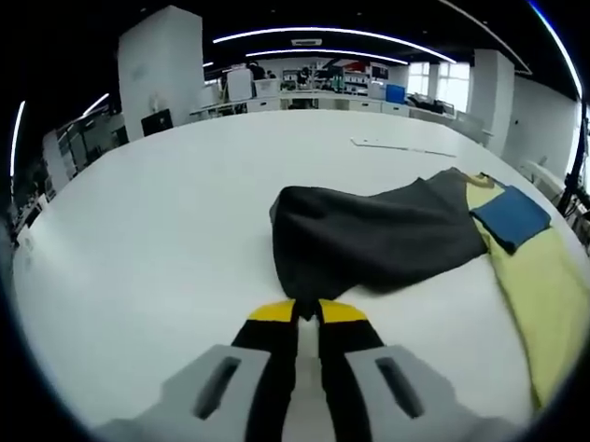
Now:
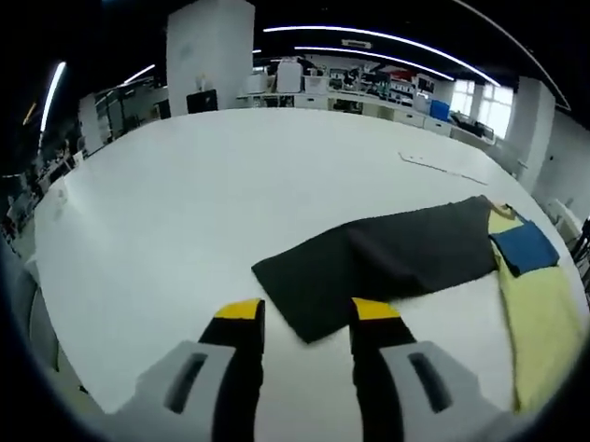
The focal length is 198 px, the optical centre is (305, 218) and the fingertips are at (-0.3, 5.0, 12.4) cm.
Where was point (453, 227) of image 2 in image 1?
[428, 207]
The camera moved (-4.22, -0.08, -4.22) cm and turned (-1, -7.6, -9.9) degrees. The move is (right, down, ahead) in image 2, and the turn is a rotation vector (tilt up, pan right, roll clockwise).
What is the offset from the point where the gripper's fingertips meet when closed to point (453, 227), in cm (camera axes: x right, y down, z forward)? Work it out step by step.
Match in image 1: (428, 207)
Lens distortion: too large to triangulate
Depth by eye ≈ 22.7 cm
Right of the camera ≈ 21.5 cm
Down from the camera ≈ 1.5 cm
Offset = (right, down, depth) − fingertips = (21.5, 1.5, 22.7) − (-0.3, 5.0, 12.4) = (21.8, -3.5, 10.3) cm
Between the fingers? no
